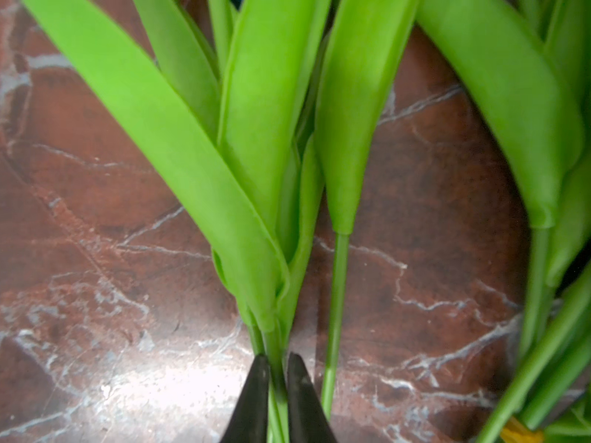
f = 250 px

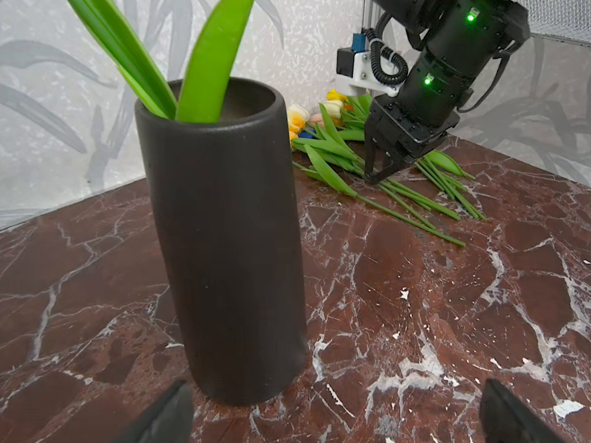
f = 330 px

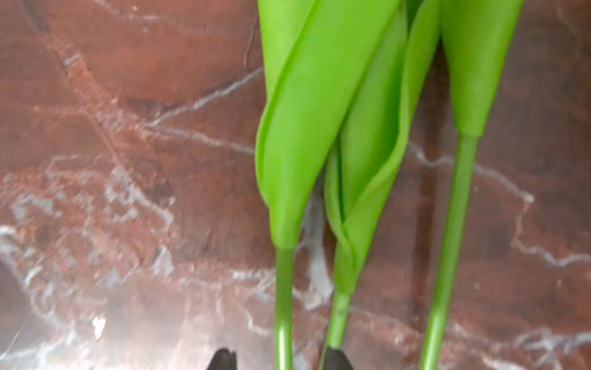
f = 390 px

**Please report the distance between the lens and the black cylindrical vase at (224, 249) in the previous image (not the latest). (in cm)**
18.1 centimeters

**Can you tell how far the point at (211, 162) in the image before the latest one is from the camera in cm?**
15.5 centimeters

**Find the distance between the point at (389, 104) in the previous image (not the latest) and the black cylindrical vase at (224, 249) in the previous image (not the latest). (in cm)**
23.3 centimeters

